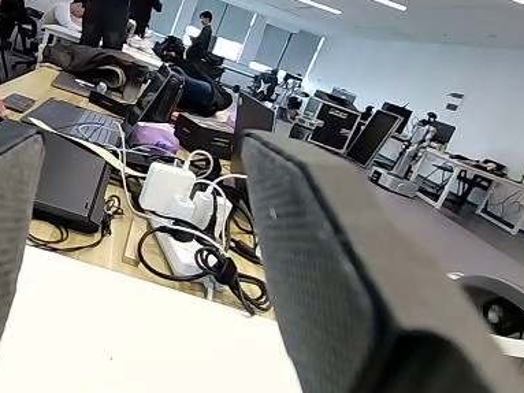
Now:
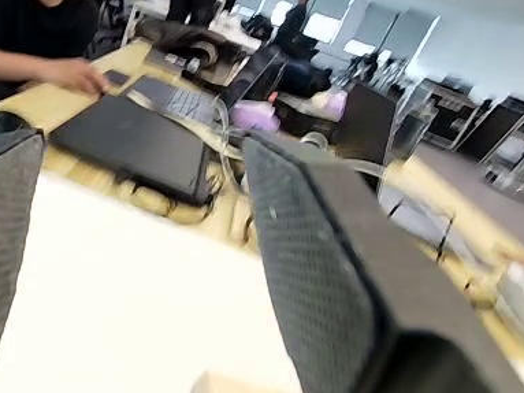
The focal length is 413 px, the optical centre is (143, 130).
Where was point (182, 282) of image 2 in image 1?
[70, 309]
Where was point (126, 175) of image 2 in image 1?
hidden
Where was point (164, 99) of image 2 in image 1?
[70, 121]
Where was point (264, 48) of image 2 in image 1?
[164, 68]
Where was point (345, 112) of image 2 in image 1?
[237, 126]
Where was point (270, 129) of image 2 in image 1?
[174, 145]
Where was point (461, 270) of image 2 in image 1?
hidden
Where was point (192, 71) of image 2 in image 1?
[101, 92]
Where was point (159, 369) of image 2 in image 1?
out of view
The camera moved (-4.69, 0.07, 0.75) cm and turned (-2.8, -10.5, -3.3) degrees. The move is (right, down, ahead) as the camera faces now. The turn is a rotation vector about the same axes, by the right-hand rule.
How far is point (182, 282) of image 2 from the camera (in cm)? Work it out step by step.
In image 1: (70, 309)
Lens distortion: small
With the camera's turn undone = (70, 309) rotated by (2.8, 10.5, 3.3) degrees = (138, 280)
Disparity in x = 138 - 182 = -44 px
Pixels from centre = 138 - 143 = -5 px
Depth = (focal length × move right - pixels from centre × move ahead) / disparity = (413 × (-4.69) - (-5) × 0.75) / (-44) = (-1936.97 - (-3.75)) / (-44) = -1933.22 / (-44) = 43.9 cm
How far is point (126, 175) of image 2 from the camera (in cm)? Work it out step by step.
In image 1: hidden, so can't triangulate
Depth ≈ 61.7 cm
